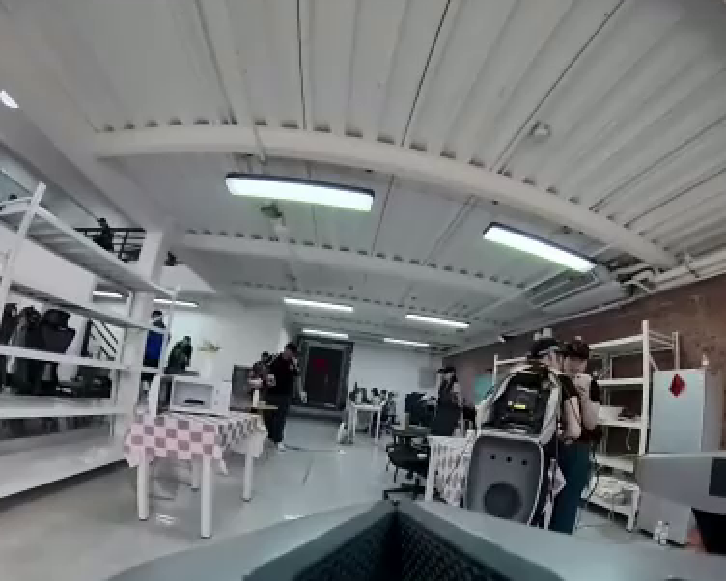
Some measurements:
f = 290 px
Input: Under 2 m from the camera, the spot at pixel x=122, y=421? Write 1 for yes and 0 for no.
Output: 0
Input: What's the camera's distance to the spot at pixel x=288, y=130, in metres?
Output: 2.17
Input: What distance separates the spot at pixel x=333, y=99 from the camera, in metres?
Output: 1.92
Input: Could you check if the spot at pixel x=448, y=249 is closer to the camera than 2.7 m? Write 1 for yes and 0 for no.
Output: 0
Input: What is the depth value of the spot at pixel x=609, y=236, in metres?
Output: 2.19
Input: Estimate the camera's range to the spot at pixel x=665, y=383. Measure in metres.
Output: 1.72
